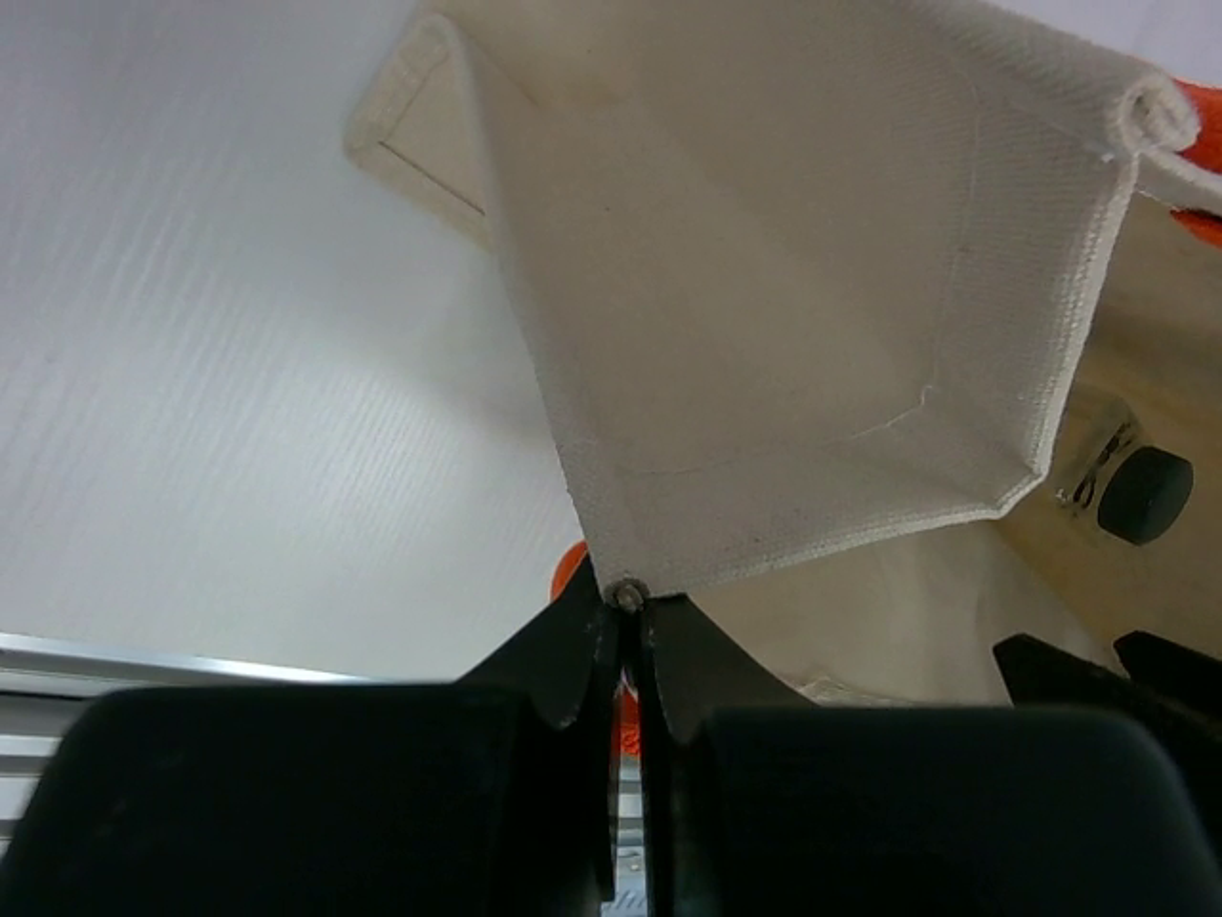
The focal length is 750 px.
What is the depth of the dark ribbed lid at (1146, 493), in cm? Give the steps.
True size ≈ 3.6 cm
Edge pixels: (1124, 540), (1167, 452)
Size in the image = √((1167 − 1124)² + (540 − 452)²) = 98 px
Depth = focal length × true size / size in the image = 750 × 3.6 / 98 = 27.6 cm
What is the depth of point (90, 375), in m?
0.233
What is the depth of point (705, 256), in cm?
17.4
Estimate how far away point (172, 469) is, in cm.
25.8
